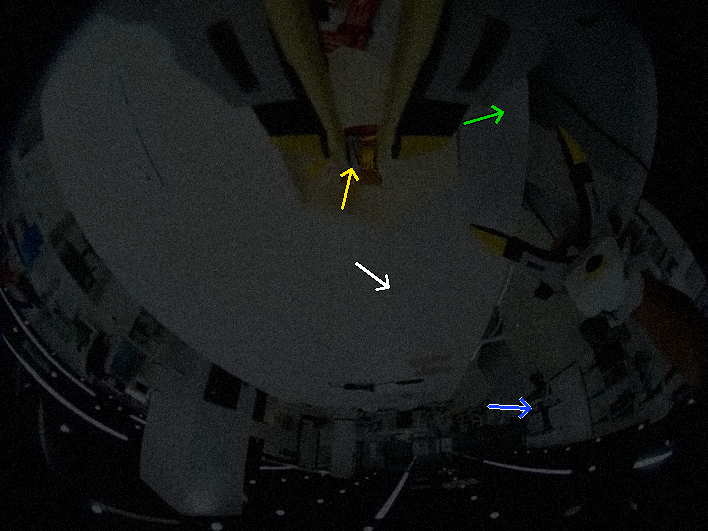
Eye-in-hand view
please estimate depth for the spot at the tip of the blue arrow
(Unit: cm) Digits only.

370.8

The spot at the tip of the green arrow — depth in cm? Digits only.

20.7

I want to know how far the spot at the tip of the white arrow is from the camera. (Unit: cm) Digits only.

44.5

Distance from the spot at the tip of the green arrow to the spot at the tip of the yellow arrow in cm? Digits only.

23.9

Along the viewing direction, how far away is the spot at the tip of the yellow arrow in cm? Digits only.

13.6

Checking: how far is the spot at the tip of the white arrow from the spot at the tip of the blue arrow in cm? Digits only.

645.1

